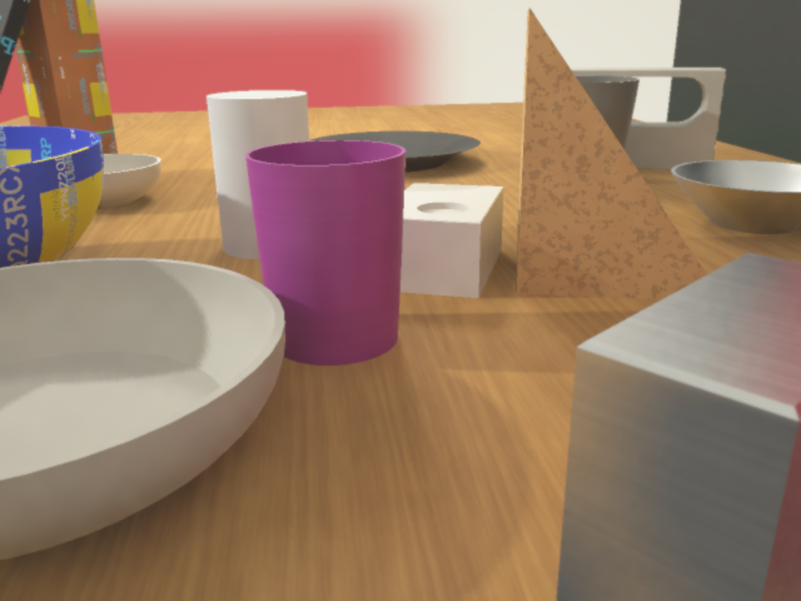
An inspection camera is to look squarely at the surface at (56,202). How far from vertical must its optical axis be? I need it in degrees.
80
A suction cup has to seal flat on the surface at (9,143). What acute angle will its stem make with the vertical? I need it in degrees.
85
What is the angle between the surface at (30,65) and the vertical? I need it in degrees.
0
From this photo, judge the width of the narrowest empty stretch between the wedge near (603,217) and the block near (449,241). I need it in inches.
0.3
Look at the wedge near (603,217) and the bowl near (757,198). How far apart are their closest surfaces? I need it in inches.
1.3
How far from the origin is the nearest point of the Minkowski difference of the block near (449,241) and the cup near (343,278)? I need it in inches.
1.1
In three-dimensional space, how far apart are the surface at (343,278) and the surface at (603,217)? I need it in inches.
4.7
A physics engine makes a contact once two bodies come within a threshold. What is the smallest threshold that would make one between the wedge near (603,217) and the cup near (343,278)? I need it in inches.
2.4
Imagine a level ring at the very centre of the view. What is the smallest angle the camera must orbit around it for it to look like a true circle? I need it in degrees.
69
